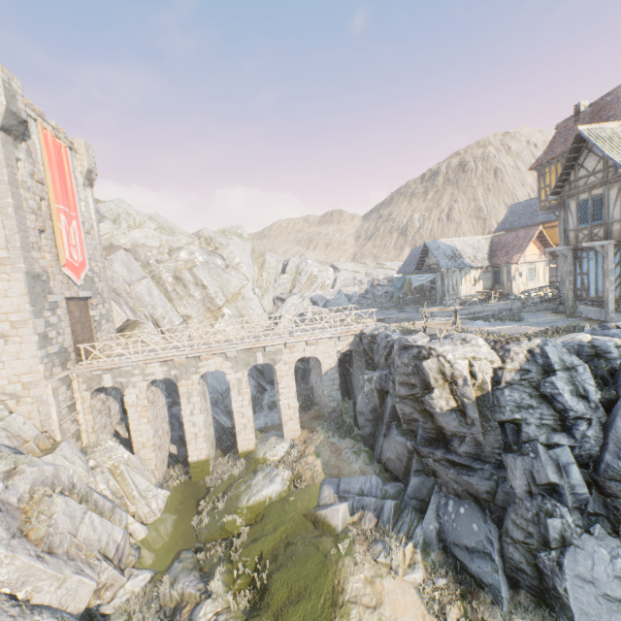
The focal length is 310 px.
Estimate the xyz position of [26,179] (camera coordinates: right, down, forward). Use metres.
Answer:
(-14.33, -6.64, 15.68)

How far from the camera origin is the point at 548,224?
2989 cm

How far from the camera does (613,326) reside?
12.8 meters

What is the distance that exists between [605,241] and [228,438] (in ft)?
86.3

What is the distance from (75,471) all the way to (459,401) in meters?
17.5

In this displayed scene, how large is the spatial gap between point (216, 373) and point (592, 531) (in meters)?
27.6

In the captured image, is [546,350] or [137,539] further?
[137,539]

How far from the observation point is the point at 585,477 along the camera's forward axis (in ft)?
32.8

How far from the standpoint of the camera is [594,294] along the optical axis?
16.9 meters

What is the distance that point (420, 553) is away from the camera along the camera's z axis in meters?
11.9

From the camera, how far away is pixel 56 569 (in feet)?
34.3

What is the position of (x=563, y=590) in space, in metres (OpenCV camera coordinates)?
(7.42, 8.21, 9.11)

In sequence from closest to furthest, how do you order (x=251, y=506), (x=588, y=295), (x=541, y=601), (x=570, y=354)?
1. (x=541, y=601)
2. (x=570, y=354)
3. (x=251, y=506)
4. (x=588, y=295)

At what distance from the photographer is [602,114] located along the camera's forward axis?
18.0 m

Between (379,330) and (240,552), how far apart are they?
13022 mm

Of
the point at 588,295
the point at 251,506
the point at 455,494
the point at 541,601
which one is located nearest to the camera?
the point at 541,601

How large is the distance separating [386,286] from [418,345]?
30016 mm

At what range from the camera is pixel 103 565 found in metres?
12.3

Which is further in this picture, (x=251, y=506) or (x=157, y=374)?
(x=157, y=374)

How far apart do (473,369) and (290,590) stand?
10623mm

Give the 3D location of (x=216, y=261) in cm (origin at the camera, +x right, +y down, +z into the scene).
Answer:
(-1118, -585, 3706)

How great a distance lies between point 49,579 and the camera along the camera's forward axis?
10188 mm
